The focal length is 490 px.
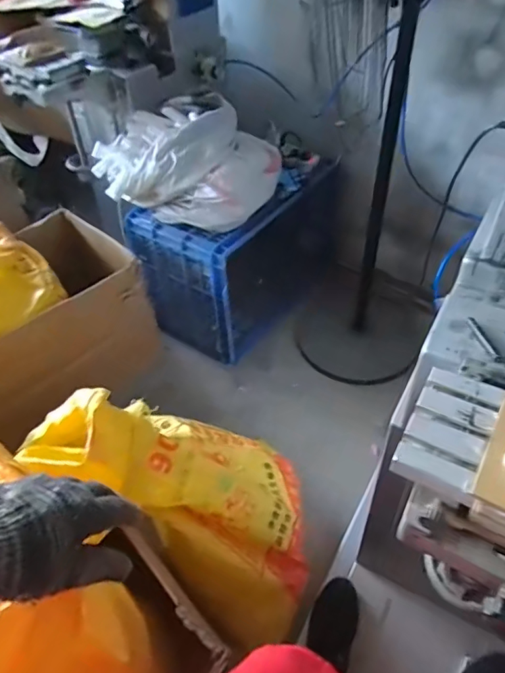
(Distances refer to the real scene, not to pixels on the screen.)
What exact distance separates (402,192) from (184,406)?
3.477 feet

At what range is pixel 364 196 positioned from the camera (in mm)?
1418

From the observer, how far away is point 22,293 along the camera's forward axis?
4.441 feet

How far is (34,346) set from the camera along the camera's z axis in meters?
1.233

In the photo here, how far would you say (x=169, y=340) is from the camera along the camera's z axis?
1742mm

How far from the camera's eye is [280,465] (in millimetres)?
1258

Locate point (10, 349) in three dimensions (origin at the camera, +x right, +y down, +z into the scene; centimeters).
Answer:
(-59.1, 3.1, 118.8)

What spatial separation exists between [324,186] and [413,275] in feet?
1.786

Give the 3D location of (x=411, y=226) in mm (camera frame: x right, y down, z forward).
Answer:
(585, -404, 1788)

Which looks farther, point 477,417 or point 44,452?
point 44,452

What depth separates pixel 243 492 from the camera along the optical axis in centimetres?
99.9

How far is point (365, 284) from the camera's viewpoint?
1554 millimetres

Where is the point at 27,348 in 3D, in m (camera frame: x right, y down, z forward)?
(-0.564, 0.030, 1.220)

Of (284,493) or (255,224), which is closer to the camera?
(284,493)

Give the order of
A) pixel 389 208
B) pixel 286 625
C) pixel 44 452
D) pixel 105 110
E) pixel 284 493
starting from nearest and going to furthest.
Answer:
pixel 44 452
pixel 286 625
pixel 284 493
pixel 105 110
pixel 389 208

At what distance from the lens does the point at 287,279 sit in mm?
1714

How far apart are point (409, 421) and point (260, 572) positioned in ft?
1.638

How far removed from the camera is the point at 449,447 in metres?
0.766

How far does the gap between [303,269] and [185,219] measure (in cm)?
47.6

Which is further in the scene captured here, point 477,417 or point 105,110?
point 105,110

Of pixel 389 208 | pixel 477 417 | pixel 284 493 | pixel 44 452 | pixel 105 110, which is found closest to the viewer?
pixel 477 417

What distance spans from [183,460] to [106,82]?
1.113 meters

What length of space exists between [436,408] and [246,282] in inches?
42.60
